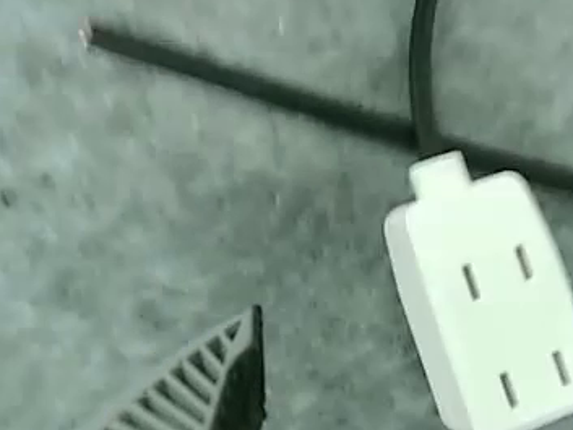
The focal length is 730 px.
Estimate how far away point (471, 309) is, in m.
0.140
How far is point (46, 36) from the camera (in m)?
0.145
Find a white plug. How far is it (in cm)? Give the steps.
Location: (487, 299)
Edge pixels: (437, 157), (532, 428)
Size in the image = sqrt((532 - 437)^2 + (428 - 157)^2) = 287 px
Physical size ≈ 5.6 cm
Distance from the camera = focal length * physical size / size in the image = 730 * 5.6 / 287 = 14.2 cm
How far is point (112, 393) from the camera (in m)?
0.147
